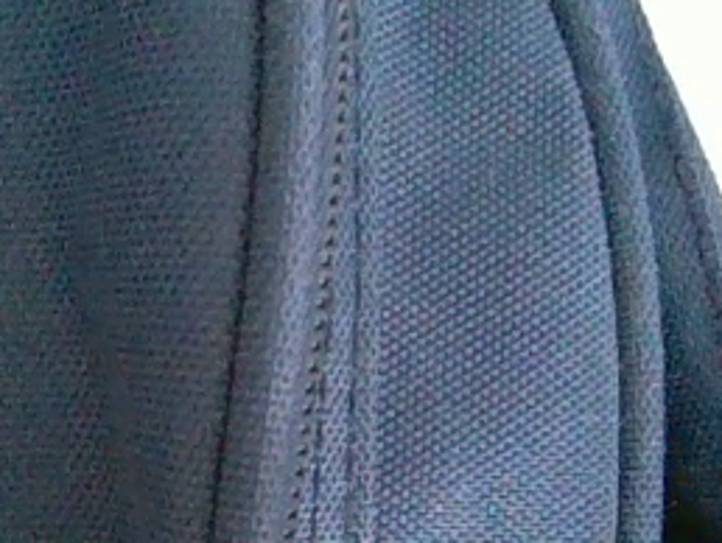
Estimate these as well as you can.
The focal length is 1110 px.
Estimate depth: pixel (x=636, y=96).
Looking through the camera, pixel (x=636, y=96) is about 11.8 cm away.
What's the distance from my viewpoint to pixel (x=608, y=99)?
The distance between the lens and pixel (x=608, y=99) is 11.2 cm.
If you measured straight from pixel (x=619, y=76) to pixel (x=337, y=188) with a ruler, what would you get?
The distance of pixel (x=619, y=76) from pixel (x=337, y=188) is about 4.1 cm.
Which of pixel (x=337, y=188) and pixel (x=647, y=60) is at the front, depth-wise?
Between pixel (x=337, y=188) and pixel (x=647, y=60), the one more in the foreground is pixel (x=337, y=188).
